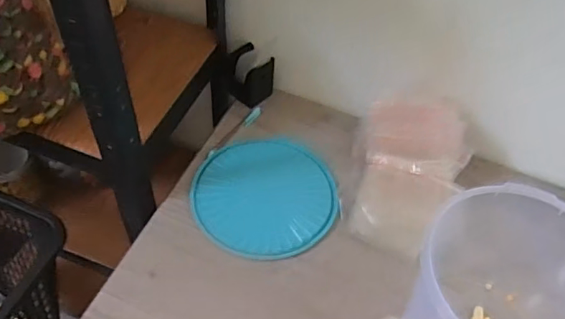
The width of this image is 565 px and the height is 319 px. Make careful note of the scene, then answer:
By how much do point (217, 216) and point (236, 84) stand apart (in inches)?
9.83

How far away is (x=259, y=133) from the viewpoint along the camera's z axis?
2.829 feet

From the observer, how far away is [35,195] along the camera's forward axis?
1.016 metres

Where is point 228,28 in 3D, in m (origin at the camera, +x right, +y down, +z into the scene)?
(-0.087, -0.210, 0.858)

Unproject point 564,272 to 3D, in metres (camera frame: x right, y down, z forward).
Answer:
(0.375, 0.150, 0.710)

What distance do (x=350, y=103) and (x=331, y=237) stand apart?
0.242 m

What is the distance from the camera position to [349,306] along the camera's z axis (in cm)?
68.9

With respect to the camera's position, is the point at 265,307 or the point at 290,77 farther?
the point at 290,77

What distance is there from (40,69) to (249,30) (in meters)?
0.334

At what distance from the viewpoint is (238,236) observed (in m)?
0.744

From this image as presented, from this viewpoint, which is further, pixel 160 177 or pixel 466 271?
pixel 160 177

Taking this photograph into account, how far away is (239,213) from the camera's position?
766mm

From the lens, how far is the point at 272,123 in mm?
877

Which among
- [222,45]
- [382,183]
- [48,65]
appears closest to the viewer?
[48,65]

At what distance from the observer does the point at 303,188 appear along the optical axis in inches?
31.45

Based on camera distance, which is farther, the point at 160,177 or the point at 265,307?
the point at 160,177

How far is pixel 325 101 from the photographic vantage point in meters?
0.889

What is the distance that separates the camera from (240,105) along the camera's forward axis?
35.87 inches

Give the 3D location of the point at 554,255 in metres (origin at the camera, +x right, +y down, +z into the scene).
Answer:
(0.370, 0.130, 0.727)

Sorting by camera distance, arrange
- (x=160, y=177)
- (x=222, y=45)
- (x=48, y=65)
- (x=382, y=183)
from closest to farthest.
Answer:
(x=48, y=65) < (x=382, y=183) < (x=222, y=45) < (x=160, y=177)

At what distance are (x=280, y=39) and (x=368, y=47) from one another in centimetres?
14.3

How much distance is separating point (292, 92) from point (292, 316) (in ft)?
1.226

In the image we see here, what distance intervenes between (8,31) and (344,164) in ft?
1.581
